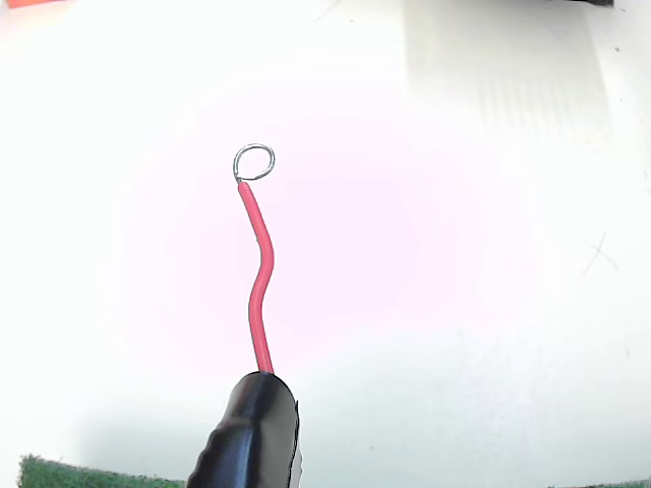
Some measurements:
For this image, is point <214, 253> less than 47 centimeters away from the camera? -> Yes
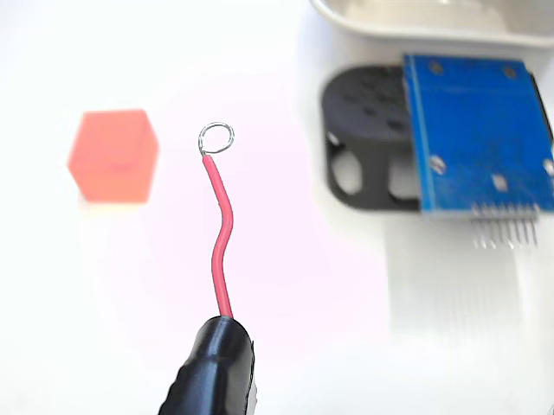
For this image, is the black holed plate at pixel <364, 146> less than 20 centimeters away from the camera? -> No
